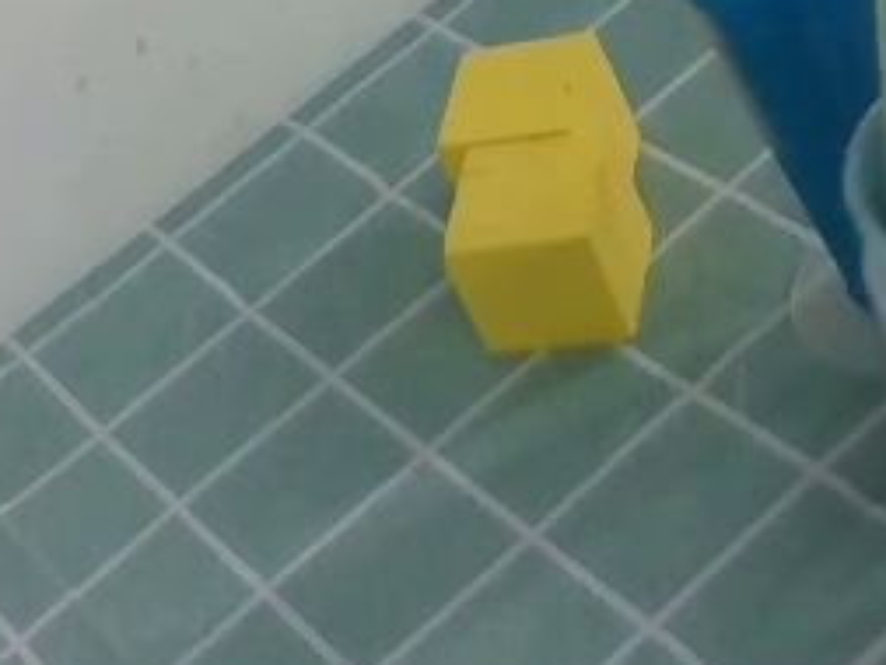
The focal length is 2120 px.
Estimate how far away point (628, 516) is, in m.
0.460
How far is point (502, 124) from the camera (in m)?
0.509
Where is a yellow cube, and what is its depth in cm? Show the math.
Pixel: (548, 250)
Edges: (539, 137), (559, 349)
Size in pixels = √((559 − 539)² + (349 − 137)²) = 213 px
True size ≈ 5.0 cm
Depth = focal length × true size / size in pixels = 2120 × 5.0 / 213 = 49.8 cm
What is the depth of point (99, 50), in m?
0.567
